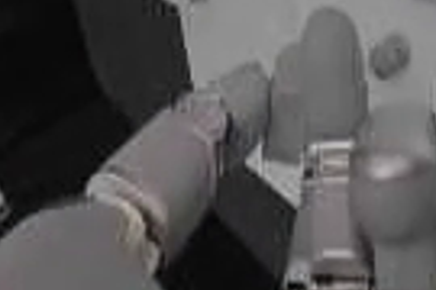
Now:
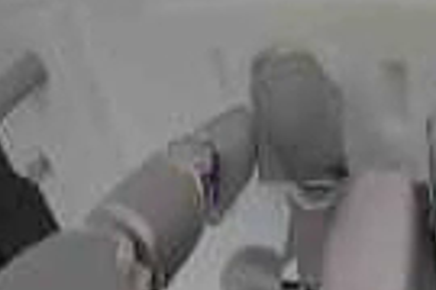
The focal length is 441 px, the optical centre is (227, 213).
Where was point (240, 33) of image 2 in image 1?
out of view
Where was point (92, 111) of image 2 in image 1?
out of view
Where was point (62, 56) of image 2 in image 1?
out of view
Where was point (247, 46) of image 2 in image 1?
out of view
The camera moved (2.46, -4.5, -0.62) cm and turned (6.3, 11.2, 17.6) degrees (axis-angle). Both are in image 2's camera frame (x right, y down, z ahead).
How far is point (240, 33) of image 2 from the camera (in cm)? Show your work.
Same point in image 1: out of view, so can't triangulate
Estimated depth ≈ 14.3 cm
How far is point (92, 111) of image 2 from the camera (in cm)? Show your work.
Same point in image 1: out of view, so can't triangulate
Estimated depth ≈ 21.9 cm
